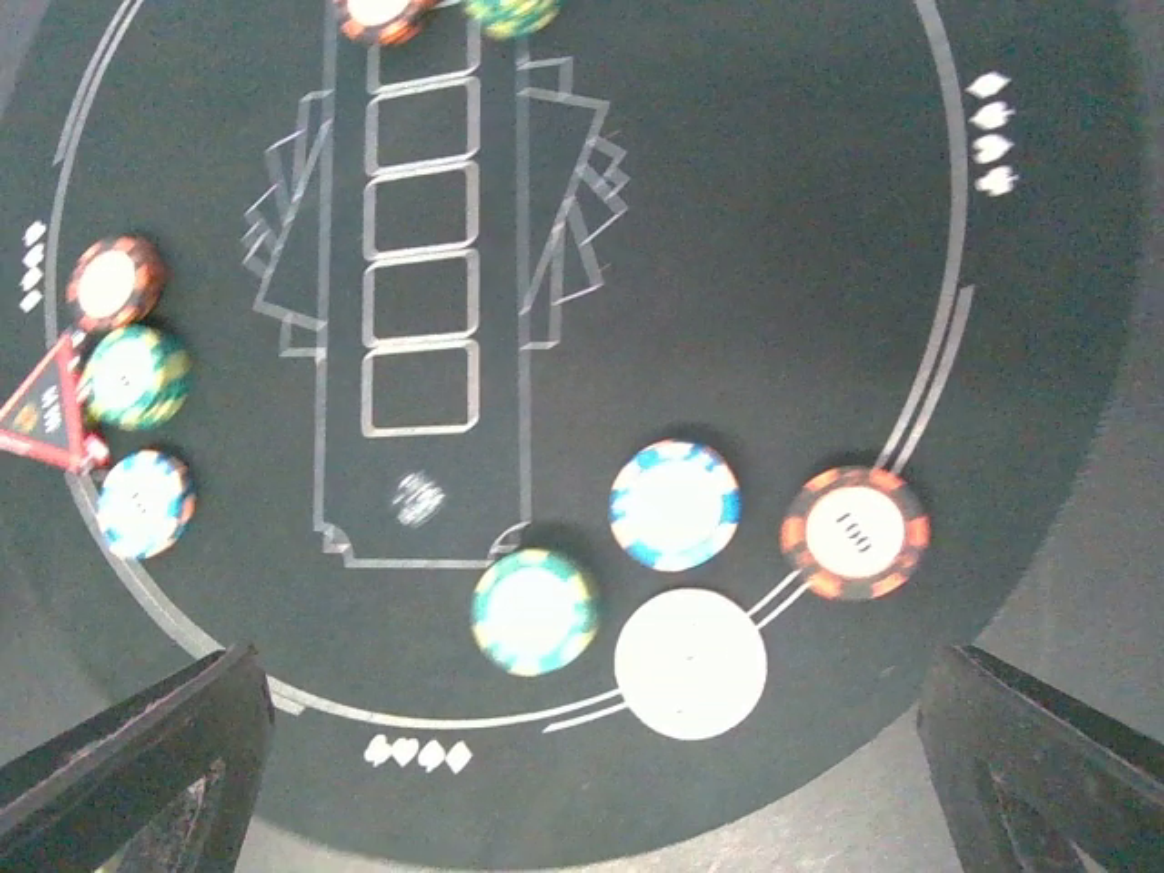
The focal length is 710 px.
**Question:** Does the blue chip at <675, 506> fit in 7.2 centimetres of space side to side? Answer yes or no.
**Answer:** Yes

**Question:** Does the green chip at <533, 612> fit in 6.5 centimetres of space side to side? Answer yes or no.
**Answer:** Yes

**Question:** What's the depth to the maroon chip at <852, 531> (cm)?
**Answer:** Estimated at 21.5 centimetres.

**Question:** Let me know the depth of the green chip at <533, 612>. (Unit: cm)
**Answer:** The green chip at <533, 612> sits about 23.4 centimetres away.

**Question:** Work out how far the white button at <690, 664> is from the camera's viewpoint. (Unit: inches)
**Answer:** It's about 9.1 inches away.

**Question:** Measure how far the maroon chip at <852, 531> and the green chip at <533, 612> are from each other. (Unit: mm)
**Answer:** ~103 millimetres

